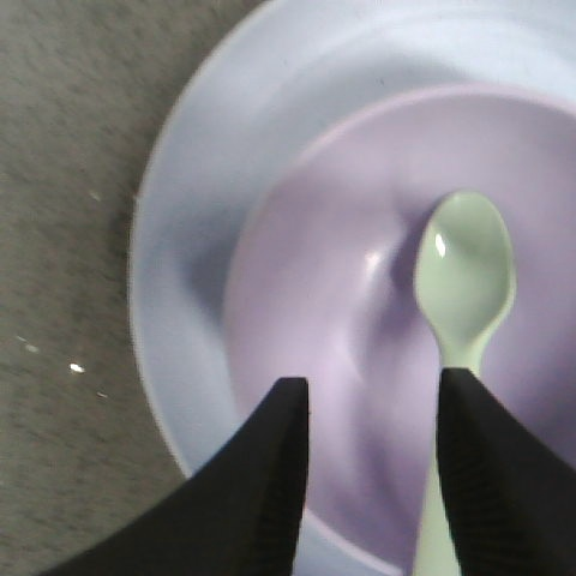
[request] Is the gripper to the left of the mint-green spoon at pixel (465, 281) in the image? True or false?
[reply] True.
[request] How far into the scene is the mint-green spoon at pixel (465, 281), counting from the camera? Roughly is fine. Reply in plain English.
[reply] The mint-green spoon at pixel (465, 281) is at a depth of 0.20 metres.
